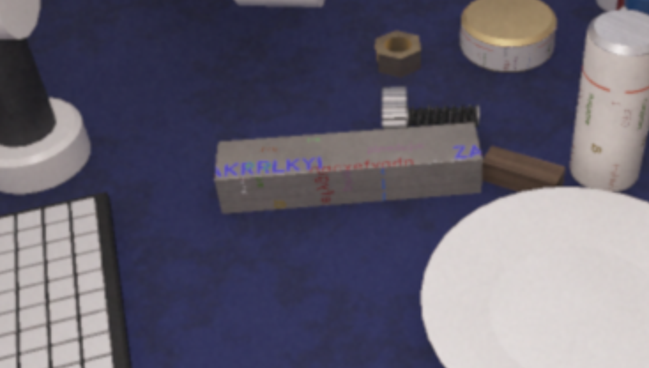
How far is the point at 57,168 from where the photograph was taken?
0.731 m

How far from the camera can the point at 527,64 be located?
795 millimetres

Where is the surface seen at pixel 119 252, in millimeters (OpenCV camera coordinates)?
(-147, 49, 684)

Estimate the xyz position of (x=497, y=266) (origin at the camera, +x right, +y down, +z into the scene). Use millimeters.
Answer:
(121, 58, 631)

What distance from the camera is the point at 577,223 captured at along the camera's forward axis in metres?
0.648

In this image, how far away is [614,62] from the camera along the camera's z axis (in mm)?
601

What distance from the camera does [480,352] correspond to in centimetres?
57.3

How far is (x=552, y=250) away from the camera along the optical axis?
0.640 m

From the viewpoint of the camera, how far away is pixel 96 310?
623 millimetres

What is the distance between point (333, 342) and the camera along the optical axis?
605mm
